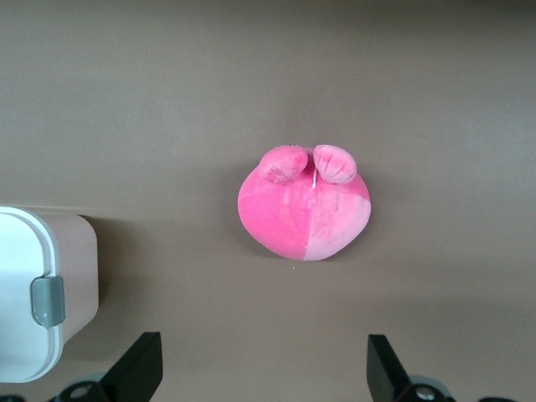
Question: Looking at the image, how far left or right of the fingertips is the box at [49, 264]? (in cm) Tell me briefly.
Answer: Around 30.3 cm to the left.

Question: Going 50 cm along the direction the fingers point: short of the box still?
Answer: no

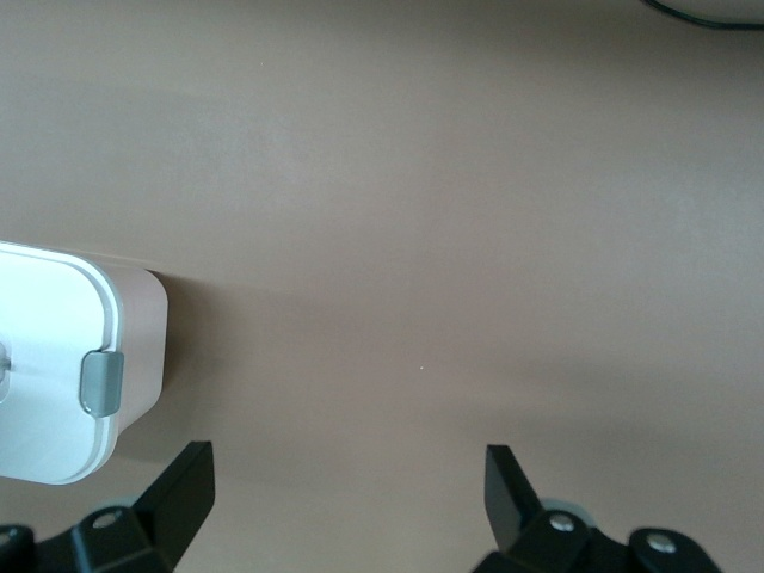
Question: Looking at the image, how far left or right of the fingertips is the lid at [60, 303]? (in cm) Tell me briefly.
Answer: Around 30.6 cm to the left.

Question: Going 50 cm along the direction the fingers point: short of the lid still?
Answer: no

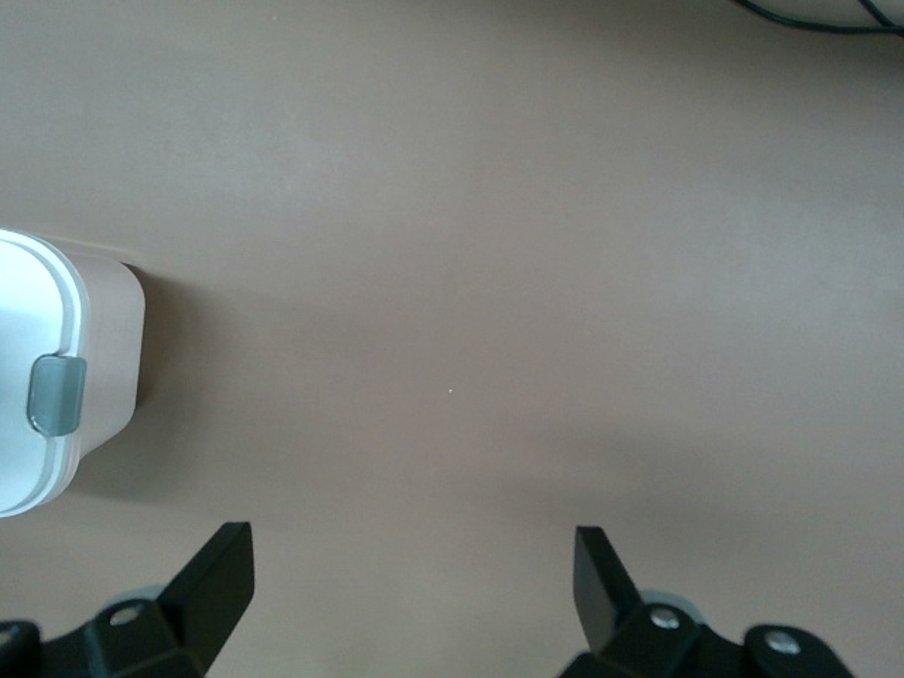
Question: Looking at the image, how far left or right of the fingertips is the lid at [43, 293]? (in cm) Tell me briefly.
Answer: Around 31.4 cm to the left.

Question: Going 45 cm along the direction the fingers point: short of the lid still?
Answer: no

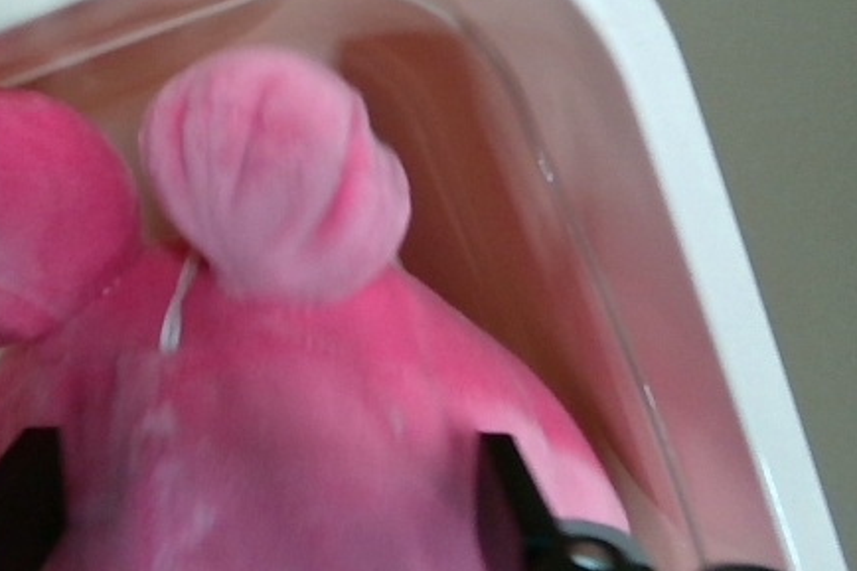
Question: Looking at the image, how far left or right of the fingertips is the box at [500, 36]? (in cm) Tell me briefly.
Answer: Around 5.3 cm to the right.

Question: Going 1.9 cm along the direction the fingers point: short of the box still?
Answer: yes

